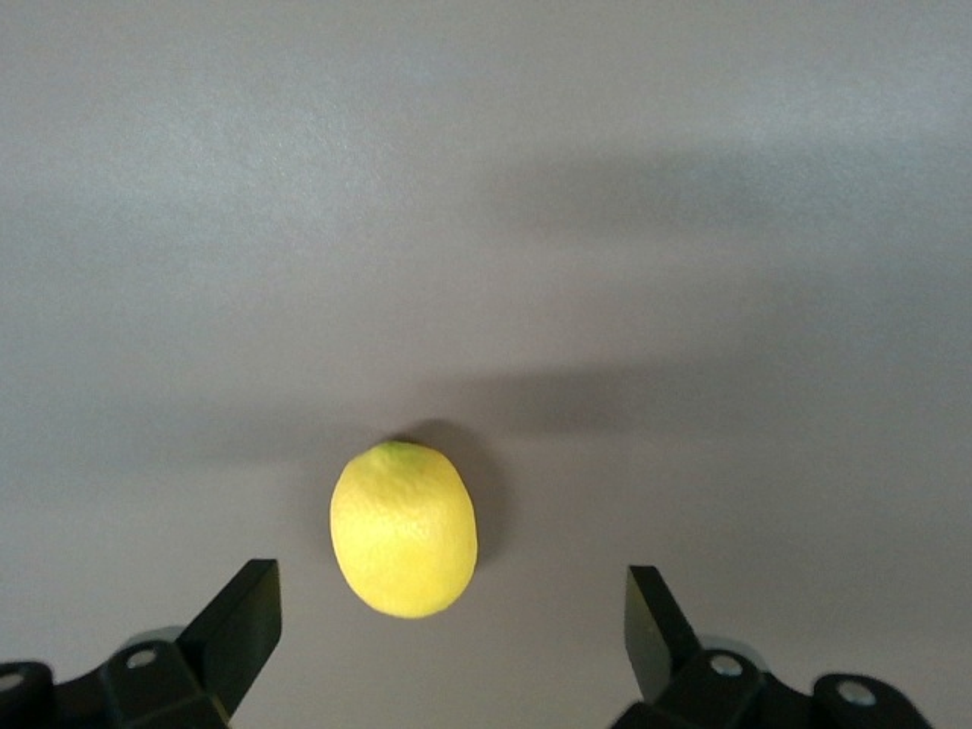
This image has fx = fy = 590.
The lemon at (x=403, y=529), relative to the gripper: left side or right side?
Pretty sure it's left.
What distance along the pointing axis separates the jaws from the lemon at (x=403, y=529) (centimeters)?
Estimated 7.0 cm.
